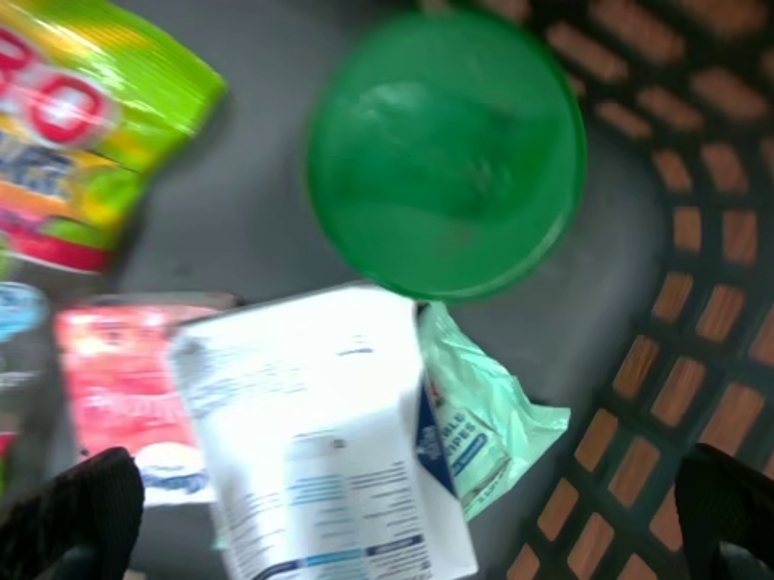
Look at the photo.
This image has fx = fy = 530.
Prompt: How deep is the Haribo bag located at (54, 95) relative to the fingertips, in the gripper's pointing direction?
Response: The Haribo bag located at (54, 95) is 9.1 cm ahead.

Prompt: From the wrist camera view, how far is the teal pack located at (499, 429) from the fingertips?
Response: It measures 11.5 cm.

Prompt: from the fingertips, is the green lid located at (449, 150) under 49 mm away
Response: no

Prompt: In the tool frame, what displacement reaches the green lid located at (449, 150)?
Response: Measured from the fingertips in the tool frame, the green lid located at (449, 150) lies 0.9 cm to the right, 4.9 cm up and 4.9 cm forward.

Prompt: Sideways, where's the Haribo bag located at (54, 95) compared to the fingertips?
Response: That's 10.5 cm to the left.

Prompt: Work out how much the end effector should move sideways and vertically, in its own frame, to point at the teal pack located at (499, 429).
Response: To line the gripper up with the teal pack located at (499, 429) in its own frame, it should move 3.4 cm to the right and 6.5 cm down.

